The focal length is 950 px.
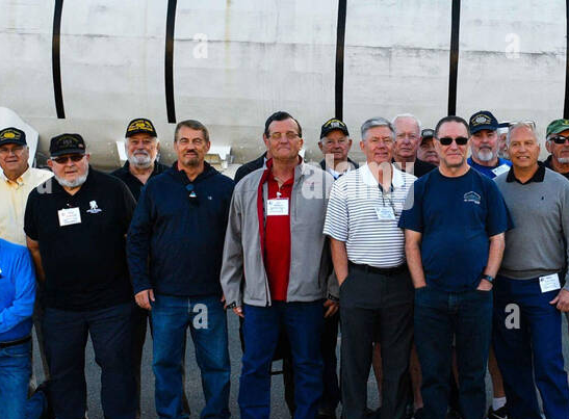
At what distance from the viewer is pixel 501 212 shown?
211 inches

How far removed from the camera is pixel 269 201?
5.84 metres

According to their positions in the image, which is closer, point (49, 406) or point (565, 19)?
point (49, 406)

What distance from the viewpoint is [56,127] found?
43.0 feet

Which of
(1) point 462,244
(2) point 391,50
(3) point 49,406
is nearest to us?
(1) point 462,244

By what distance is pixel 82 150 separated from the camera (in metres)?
5.97

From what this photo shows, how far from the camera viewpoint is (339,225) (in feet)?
18.4

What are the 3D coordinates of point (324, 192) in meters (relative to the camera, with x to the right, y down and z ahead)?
(0.25, -0.10, 5.85)

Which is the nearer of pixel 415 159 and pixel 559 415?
pixel 559 415

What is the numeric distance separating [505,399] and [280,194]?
7.29 feet

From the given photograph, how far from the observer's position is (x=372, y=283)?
552cm

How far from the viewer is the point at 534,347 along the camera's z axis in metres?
5.47

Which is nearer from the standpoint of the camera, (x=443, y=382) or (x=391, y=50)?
(x=443, y=382)

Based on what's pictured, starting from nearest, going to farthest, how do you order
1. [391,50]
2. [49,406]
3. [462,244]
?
[462,244] → [49,406] → [391,50]

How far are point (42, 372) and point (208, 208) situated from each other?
290 cm

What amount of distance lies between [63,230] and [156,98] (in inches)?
275

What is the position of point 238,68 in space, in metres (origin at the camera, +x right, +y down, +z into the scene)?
(-0.58, -1.84, 12.54)

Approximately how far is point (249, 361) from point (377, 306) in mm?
884

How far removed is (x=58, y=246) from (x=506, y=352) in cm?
279

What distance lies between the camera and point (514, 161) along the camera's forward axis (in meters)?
5.62

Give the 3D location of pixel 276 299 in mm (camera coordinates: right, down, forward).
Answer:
(-47, 554, 5823)

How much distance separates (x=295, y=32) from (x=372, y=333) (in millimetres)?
7460

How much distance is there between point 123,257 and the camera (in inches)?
238
